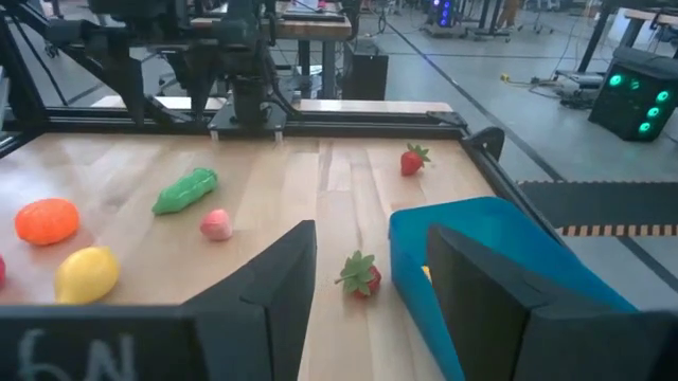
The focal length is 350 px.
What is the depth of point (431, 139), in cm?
60.0
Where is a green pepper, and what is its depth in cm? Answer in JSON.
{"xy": [196, 184], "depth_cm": 42.4}
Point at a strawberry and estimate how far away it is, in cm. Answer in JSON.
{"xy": [361, 276], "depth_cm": 30.7}
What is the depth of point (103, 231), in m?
0.38
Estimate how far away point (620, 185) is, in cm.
209.1
